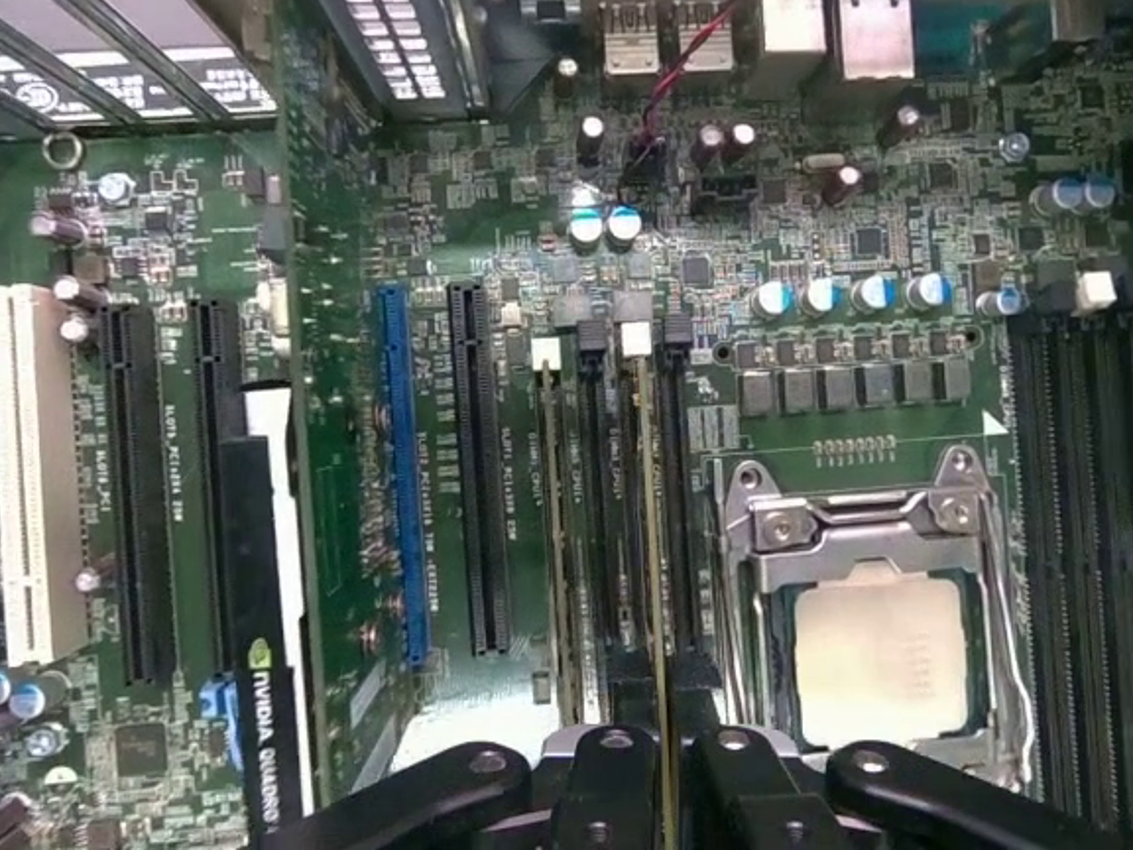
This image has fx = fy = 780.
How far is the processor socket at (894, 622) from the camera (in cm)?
20.1
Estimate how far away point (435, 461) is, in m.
0.193
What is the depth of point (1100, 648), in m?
0.201
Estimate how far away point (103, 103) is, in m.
0.173
